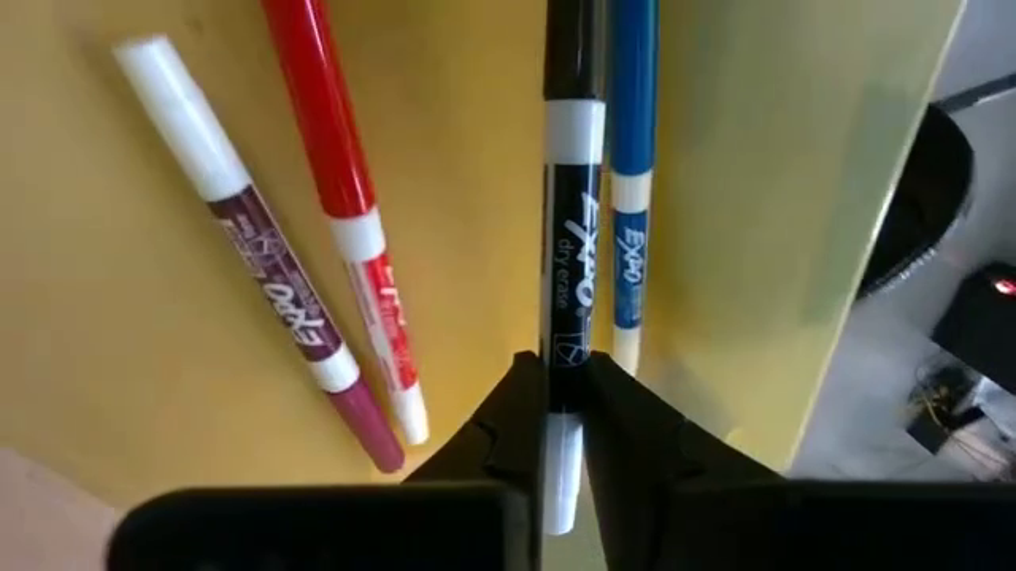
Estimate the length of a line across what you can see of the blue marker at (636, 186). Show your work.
True size ~ 1.0 cm
Opposite edges: (611, 186), (651, 187)
Size in the image = sqrt((651 - 611)**2 + (187 - 186)**2) = 40 px
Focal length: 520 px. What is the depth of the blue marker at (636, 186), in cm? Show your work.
Depth = focal length * true size / size in the image = 520 * 1.0 / 40 = 13.0 cm
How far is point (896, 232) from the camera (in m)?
0.147
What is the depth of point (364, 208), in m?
0.110
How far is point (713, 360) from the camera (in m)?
0.170
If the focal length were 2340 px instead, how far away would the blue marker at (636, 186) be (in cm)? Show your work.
Depth = focal length * true size / size in the image = 2340 * 1.0 / 40 = 58.5 cm
